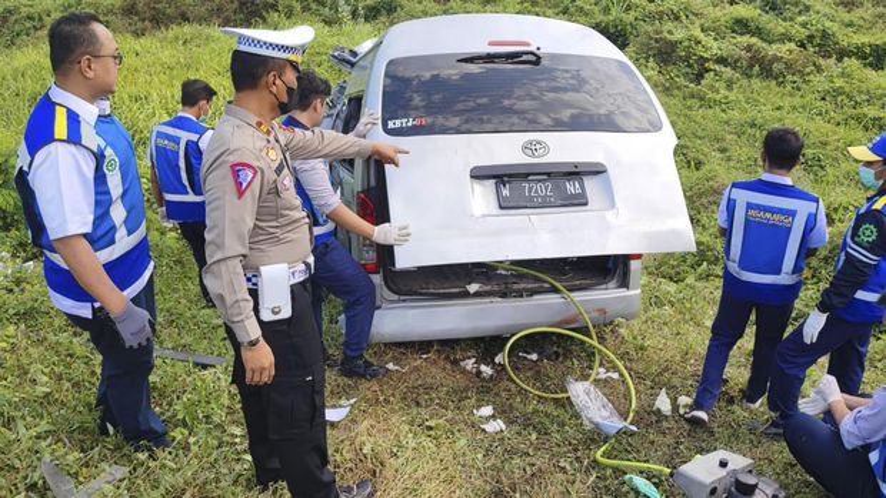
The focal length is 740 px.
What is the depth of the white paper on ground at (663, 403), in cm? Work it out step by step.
Edge pixels: (662, 387), (662, 414)
True size: about 14.5 cm
Size in pixels = 414 - 387 = 27 px
Depth = focal length * true size / size in pixels = 740 * 14.5 / 27 = 397.4 cm
